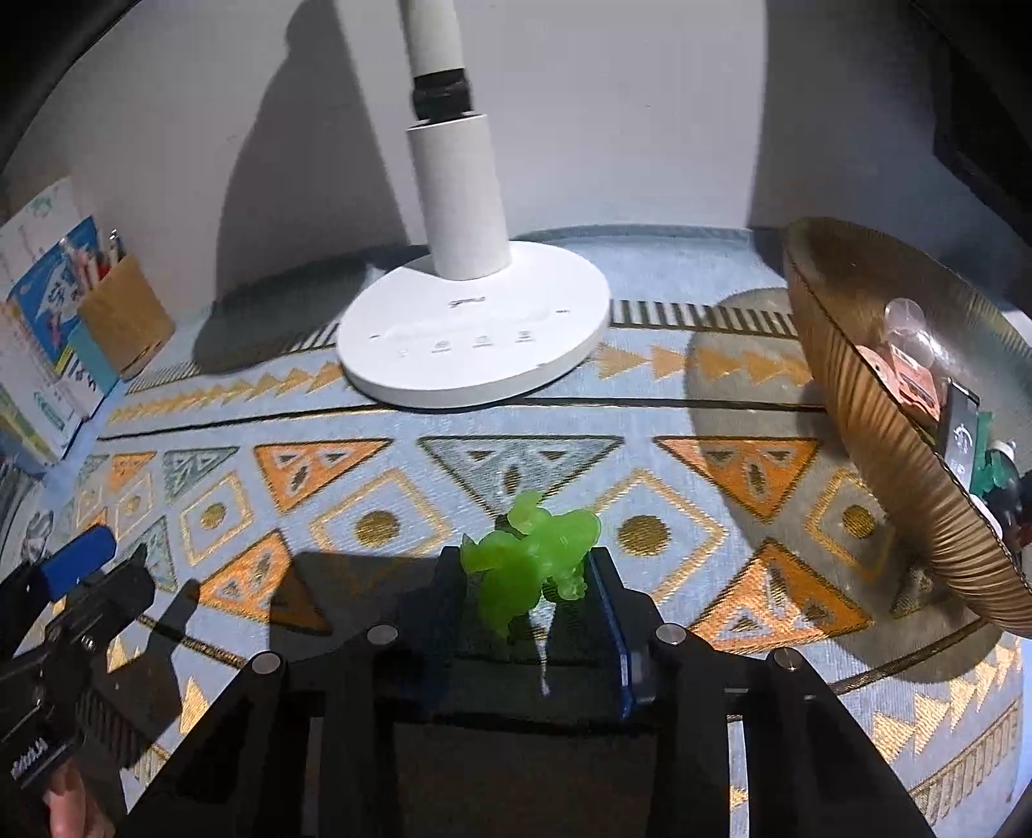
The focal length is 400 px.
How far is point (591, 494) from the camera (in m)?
0.144
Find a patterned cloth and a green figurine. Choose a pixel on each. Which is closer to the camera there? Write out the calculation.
Patterned cloth: pixel (270, 490), depth: about 16.0 cm
Green figurine: pixel (549, 545), depth: about 11.2 cm
Compare the depths: 11.2 < 16.0
Closer: green figurine
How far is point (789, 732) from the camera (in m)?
0.045
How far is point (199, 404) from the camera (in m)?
0.214
